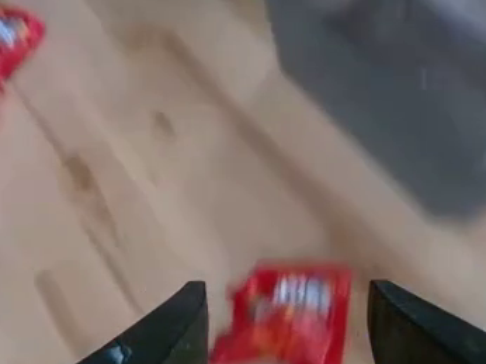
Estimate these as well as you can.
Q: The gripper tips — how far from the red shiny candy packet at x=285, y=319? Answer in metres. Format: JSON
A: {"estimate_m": 0.13}
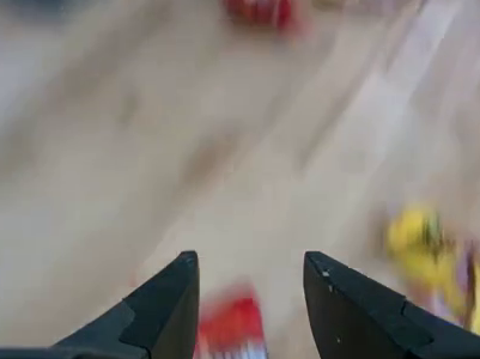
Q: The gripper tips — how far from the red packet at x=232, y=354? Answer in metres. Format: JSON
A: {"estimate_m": 0.12}
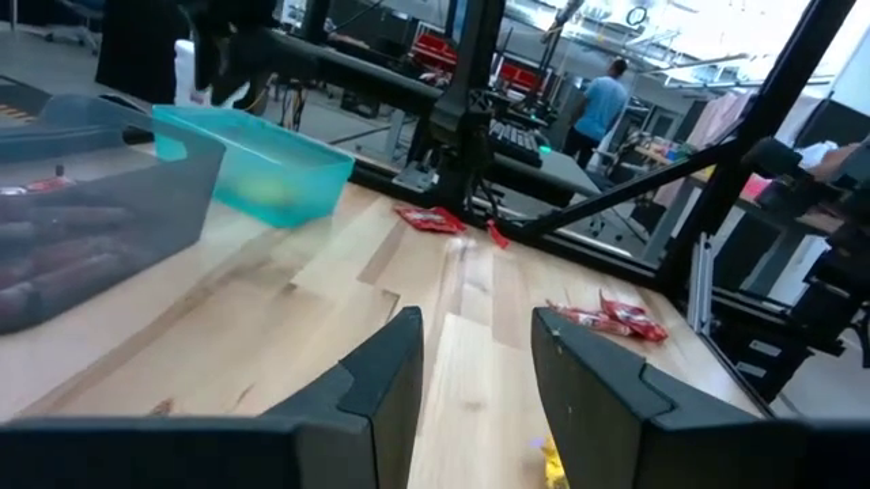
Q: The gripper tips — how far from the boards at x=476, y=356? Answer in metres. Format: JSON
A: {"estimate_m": 0.25}
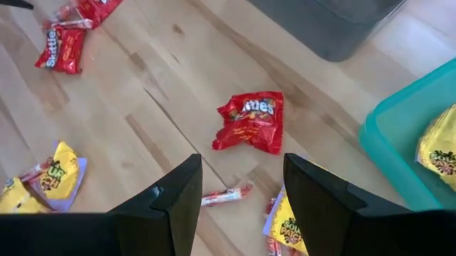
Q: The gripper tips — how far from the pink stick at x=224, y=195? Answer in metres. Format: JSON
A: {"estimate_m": 0.14}
